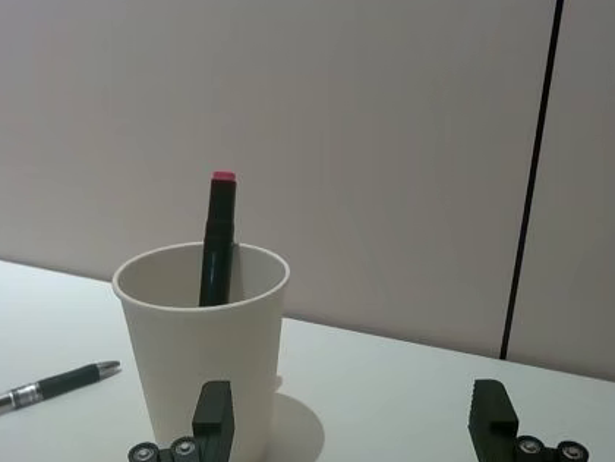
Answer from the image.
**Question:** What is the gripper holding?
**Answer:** The gripper's jaws are open and not holding anything.

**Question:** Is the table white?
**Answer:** Yes, it is white.

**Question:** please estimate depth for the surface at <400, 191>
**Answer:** 421 millimeters

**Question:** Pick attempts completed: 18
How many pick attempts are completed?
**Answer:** 18 pick attempts

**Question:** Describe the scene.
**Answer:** A plain white cup stands on a white table with a dark marker-like object with a pink end sticking out of it. A dark pen with silver parts lies on the table to the left. Two black gripper jaws show at the bottom, and a pale wall with a dark vertical line is behind.

